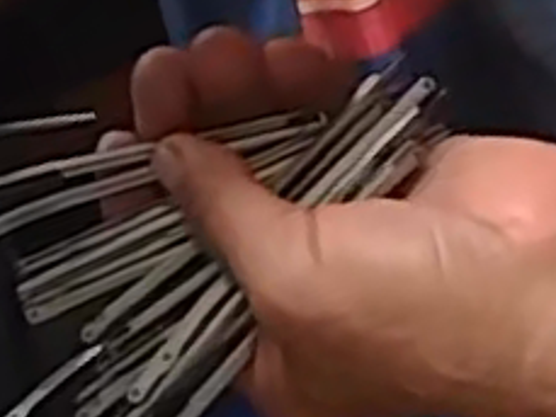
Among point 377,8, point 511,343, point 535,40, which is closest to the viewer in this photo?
point 511,343

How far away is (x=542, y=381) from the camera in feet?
0.96

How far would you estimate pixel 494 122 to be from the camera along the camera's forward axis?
0.34 m

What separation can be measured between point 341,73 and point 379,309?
75mm

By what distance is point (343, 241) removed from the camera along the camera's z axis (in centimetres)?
30.4

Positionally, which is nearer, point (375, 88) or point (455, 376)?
point (455, 376)

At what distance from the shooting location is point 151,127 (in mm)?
350

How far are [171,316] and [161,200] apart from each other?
0.03 m

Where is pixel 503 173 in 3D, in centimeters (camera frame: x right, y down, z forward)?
(5.0, -0.8, 31.7)

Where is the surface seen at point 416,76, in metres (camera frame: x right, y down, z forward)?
(0.034, -0.032, 0.347)

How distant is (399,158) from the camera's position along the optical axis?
0.34 m

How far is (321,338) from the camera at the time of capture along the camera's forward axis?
0.992 feet

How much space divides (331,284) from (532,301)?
4.2 centimetres

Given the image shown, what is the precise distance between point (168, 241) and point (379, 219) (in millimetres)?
67

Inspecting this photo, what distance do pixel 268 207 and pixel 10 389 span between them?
0.287 ft

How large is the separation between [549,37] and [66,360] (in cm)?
14.0

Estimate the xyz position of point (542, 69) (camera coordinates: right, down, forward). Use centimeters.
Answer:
(6.0, -3.2, 32.3)

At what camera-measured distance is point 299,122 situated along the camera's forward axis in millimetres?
349

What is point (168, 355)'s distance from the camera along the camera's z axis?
337 mm

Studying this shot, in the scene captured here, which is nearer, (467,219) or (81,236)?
(467,219)

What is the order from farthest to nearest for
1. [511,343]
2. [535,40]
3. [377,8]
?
1. [377,8]
2. [535,40]
3. [511,343]

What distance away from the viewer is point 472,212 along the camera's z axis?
30.5 cm

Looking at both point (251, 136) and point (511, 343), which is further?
point (251, 136)
